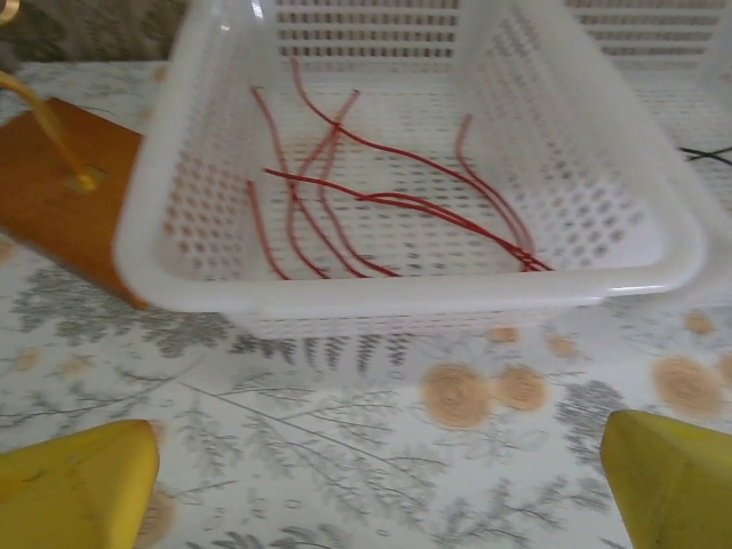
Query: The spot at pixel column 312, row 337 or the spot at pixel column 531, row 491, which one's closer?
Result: The spot at pixel column 531, row 491
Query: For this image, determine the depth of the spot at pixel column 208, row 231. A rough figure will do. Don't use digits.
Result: Twenty-five centimetres
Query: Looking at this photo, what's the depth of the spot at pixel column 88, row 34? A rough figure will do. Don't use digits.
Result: Forty-four centimetres
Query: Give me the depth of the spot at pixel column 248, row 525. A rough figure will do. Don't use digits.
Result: Twenty-two centimetres
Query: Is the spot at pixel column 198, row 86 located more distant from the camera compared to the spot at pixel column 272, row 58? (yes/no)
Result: No
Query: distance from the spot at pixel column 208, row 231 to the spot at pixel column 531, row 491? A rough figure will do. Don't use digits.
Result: Twenty-three centimetres
